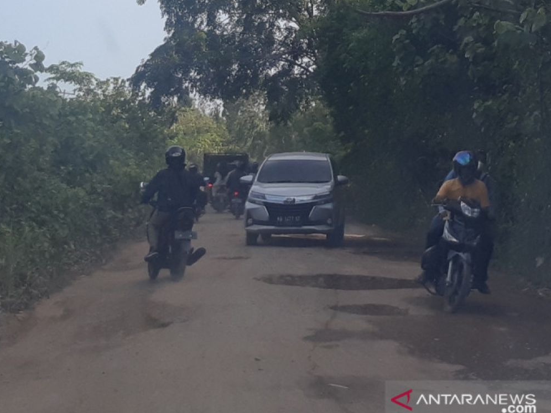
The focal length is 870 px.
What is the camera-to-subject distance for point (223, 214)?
1137 inches

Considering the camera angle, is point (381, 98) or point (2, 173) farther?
point (381, 98)

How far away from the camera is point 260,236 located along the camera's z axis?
743 inches

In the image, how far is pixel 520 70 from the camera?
1164 centimetres

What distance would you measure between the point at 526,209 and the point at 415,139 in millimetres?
7559

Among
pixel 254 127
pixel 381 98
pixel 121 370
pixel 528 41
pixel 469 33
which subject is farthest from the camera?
pixel 254 127

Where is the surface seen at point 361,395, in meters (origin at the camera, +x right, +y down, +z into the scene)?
(0.64, 1.41, 6.50)

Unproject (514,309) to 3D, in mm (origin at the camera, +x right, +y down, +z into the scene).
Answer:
(2705, 1170, 9831)

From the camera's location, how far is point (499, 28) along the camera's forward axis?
9.93 m

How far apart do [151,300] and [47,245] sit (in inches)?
81.2

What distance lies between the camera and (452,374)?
707cm

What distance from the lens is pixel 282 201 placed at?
54.0 ft

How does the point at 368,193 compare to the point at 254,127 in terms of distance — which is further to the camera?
the point at 254,127

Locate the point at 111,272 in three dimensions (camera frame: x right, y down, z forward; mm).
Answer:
(-2508, 1015, 13355)

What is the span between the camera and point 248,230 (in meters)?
16.7

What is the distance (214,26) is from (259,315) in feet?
84.0

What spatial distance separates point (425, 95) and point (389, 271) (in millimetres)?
3938

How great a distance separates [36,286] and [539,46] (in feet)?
22.8

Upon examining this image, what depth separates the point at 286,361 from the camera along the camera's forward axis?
24.6ft

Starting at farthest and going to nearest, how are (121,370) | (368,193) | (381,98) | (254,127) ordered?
(254,127) > (368,193) > (381,98) > (121,370)

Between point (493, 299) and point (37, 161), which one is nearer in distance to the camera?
point (493, 299)

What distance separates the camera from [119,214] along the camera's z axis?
1710cm

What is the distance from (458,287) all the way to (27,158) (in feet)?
22.1
